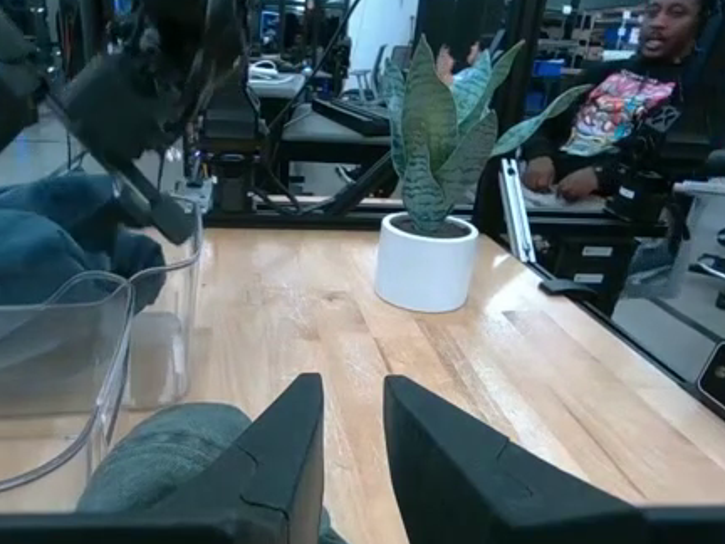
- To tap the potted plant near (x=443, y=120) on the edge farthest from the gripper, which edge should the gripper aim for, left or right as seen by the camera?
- Right.
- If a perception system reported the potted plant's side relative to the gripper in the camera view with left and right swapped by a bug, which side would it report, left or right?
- Left.
